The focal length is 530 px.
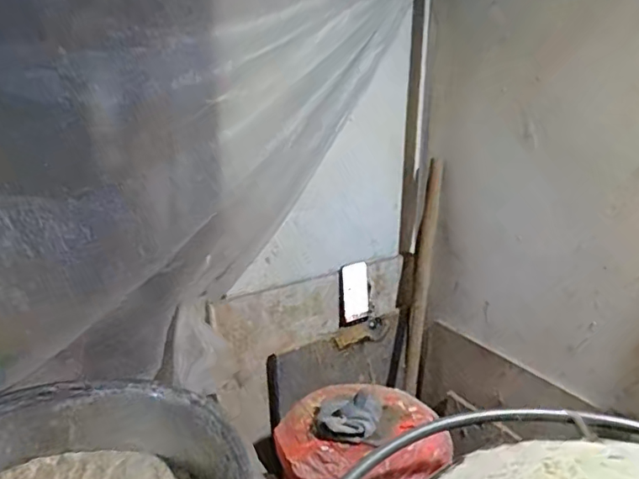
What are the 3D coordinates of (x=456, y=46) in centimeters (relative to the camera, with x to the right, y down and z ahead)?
(31.7, -44.8, 123.2)

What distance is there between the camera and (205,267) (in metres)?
1.088

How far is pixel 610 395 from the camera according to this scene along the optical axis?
1079 mm

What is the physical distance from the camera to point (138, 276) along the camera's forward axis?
1007 millimetres

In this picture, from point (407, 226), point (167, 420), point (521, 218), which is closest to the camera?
point (167, 420)

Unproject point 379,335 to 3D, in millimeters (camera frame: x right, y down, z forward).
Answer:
(160, 257, 1411)

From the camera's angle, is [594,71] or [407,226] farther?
[407,226]

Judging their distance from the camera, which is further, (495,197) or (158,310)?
(495,197)

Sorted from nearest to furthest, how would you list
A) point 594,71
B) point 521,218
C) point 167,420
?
point 167,420 → point 594,71 → point 521,218

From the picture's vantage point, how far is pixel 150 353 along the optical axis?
1.045 metres

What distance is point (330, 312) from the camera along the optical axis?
131.8 cm

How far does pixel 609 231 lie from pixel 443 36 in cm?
57.1

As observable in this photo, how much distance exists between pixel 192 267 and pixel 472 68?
2.547 feet

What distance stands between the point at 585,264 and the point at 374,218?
1.611 feet

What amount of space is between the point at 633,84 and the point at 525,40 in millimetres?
252

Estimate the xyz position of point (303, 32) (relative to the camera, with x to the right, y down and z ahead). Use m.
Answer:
(-0.032, -0.422, 1.070)

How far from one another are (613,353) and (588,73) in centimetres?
55.6

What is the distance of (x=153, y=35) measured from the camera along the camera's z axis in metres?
0.862

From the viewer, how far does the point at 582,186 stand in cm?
109.3

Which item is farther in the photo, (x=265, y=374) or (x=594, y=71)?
(x=265, y=374)

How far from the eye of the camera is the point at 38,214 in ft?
2.830

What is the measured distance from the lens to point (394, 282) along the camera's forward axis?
1.428 meters

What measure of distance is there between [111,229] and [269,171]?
0.343 meters
